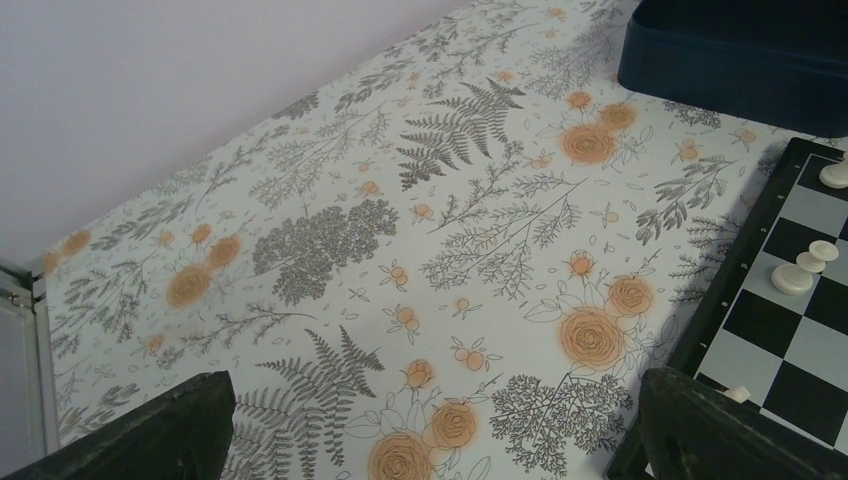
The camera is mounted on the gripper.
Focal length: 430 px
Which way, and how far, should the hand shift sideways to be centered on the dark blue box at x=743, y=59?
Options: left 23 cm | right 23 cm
right 23 cm
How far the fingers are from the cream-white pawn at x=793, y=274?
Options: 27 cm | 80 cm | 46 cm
27 cm
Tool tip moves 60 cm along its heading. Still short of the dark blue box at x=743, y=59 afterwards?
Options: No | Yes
No
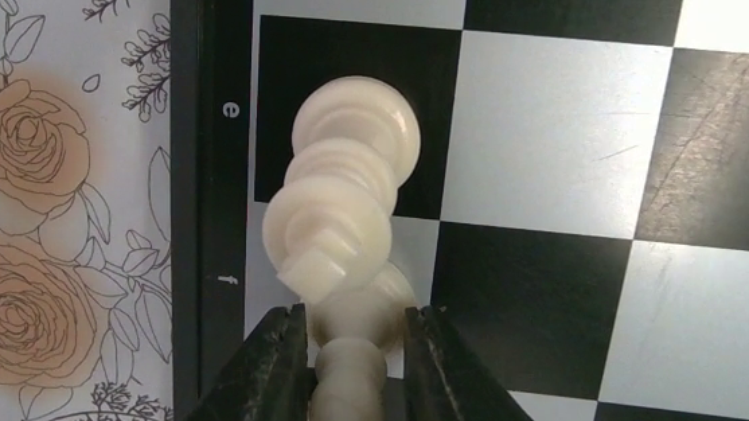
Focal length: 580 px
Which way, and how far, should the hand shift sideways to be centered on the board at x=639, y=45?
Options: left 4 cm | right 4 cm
right 4 cm
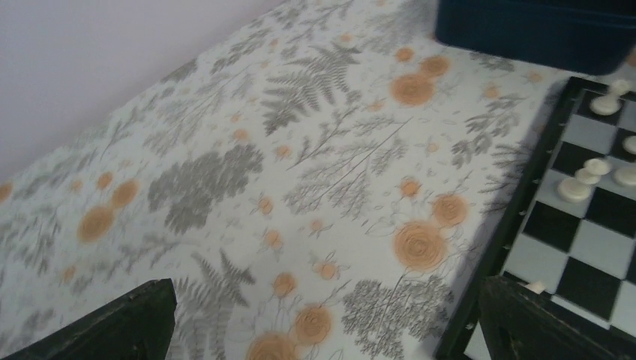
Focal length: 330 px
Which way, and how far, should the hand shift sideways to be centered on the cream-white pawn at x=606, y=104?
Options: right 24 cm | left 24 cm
right 24 cm
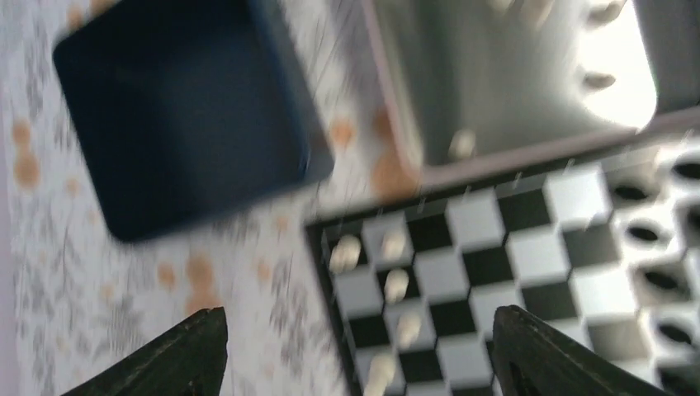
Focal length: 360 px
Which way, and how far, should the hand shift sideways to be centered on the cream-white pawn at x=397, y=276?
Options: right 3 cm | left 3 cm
right 3 cm
